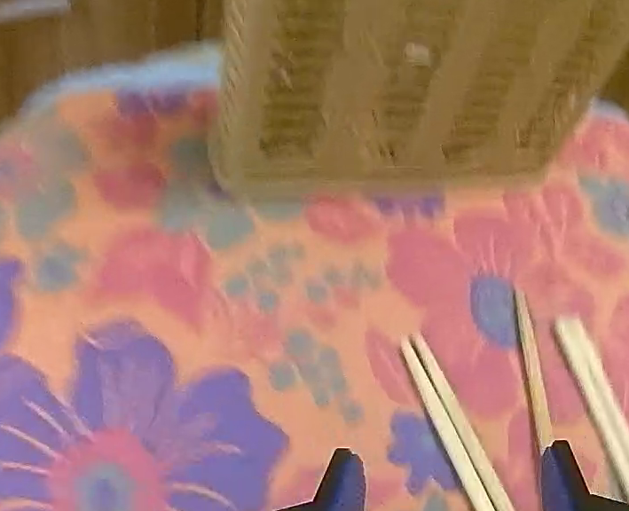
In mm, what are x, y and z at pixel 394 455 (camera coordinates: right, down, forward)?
(25, 67, 174)

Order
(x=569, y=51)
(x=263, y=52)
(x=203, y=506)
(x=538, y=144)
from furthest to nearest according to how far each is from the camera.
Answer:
(x=538, y=144) → (x=569, y=51) → (x=263, y=52) → (x=203, y=506)

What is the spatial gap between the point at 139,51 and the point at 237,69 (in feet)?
0.829

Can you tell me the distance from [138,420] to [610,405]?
0.182 meters

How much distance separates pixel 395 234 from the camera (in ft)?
0.807

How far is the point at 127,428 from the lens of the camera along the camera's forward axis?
0.169 meters

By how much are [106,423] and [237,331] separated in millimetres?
60

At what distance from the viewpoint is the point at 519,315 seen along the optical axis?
221 mm

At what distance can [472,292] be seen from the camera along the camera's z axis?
0.753 feet

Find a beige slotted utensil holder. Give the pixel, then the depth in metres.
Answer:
[422, 33], 0.202 metres

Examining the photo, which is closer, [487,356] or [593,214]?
[487,356]

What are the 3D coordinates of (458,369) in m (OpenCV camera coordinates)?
(0.055, 0.044, 0.201)

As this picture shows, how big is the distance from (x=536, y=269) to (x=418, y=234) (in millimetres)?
60

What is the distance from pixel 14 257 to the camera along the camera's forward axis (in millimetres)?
209

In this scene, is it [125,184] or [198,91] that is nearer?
[125,184]

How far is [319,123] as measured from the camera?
23.0 centimetres

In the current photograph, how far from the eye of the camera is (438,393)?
0.622ft

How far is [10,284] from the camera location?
0.655 feet
